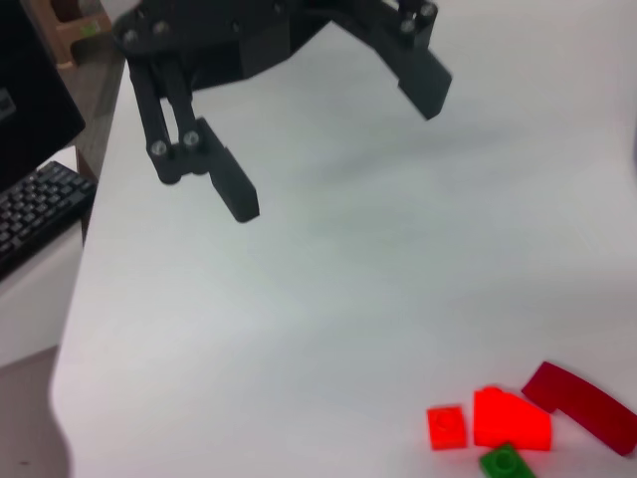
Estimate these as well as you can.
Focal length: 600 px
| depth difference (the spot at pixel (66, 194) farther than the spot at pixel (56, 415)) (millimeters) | 449 |
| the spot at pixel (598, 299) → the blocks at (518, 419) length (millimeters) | 82 |
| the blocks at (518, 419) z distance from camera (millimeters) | 258 |
